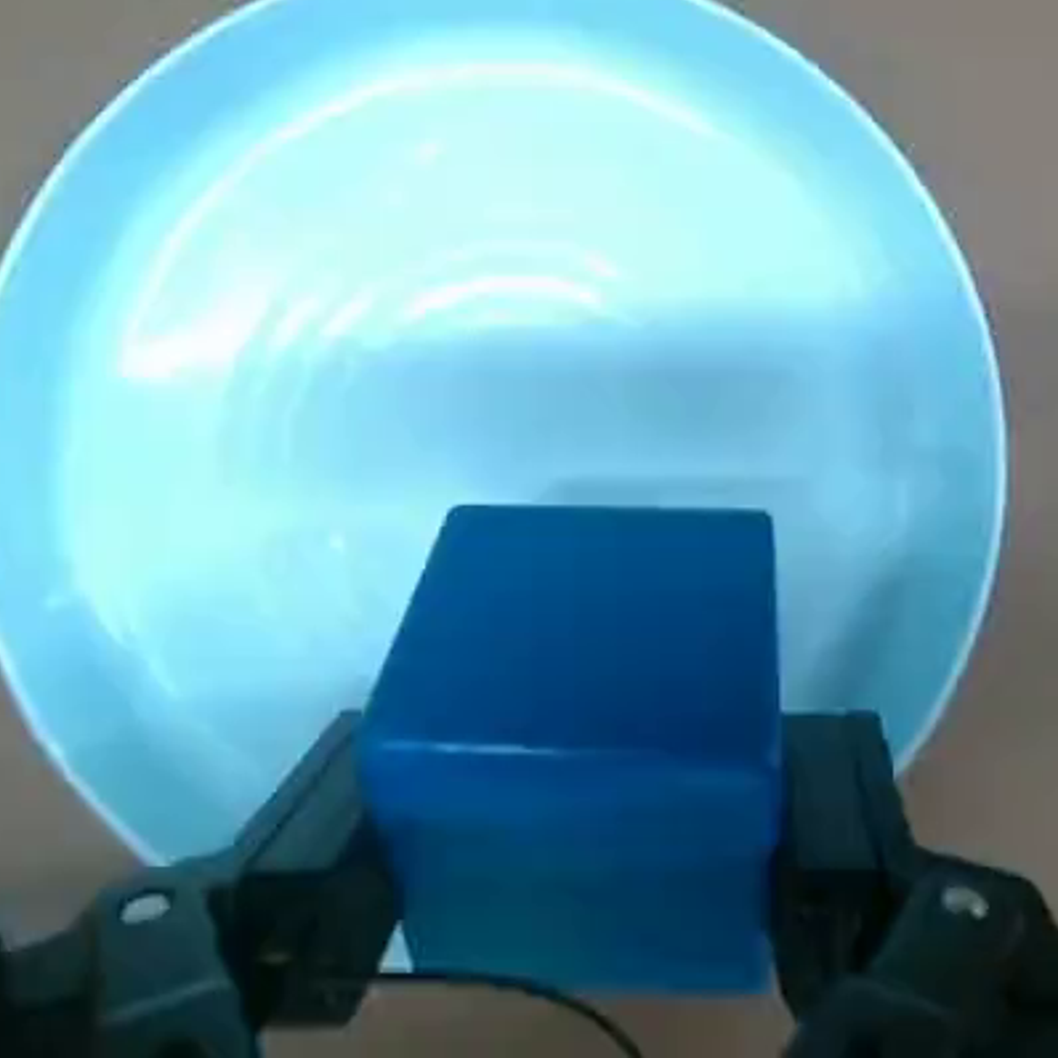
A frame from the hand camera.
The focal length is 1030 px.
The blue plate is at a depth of 20 cm.
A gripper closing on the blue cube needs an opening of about 5 cm.
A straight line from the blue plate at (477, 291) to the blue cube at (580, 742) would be 11 cm long.
